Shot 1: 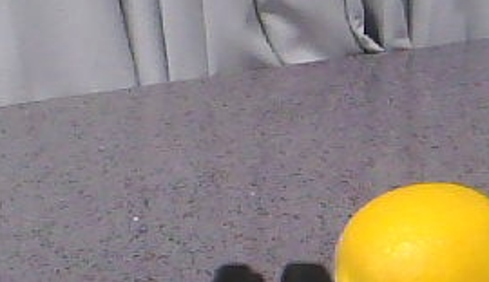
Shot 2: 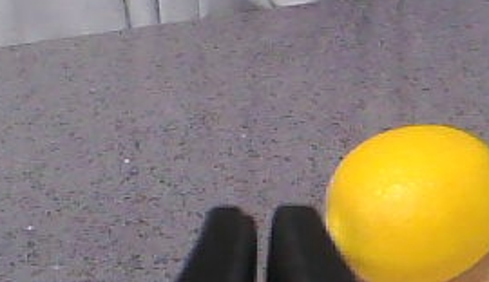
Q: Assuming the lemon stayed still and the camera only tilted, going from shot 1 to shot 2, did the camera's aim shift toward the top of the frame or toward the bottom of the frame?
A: Toward the bottom of the frame
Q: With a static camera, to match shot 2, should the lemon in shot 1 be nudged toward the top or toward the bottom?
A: Toward the top
